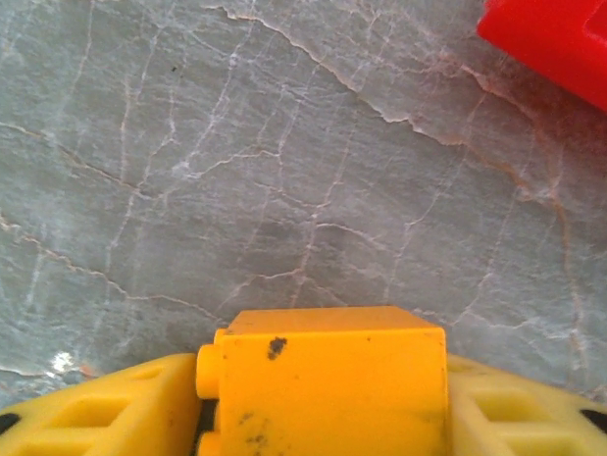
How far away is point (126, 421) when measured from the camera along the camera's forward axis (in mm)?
62

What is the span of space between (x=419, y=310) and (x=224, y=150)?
0.210ft

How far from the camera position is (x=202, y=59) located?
0.327ft

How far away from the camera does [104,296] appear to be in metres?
0.094

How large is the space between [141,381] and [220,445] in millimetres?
21

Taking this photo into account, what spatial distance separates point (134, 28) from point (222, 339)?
0.276ft

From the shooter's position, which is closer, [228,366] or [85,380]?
[228,366]

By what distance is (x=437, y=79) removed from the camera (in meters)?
0.102

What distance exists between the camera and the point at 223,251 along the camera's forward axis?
96 millimetres

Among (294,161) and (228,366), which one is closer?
(228,366)

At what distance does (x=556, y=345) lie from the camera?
0.098m

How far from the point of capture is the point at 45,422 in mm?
62

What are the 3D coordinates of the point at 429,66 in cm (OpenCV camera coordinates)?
(3.4, -4.3, 10.3)

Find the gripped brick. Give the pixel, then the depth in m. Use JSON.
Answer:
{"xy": [327, 382], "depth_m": 0.065}

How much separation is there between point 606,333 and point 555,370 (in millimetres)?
17

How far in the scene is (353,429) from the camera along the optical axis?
0.212 feet

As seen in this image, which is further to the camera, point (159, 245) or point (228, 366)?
point (159, 245)

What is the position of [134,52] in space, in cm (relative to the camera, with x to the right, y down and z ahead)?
(-4.4, -4.6, 9.9)
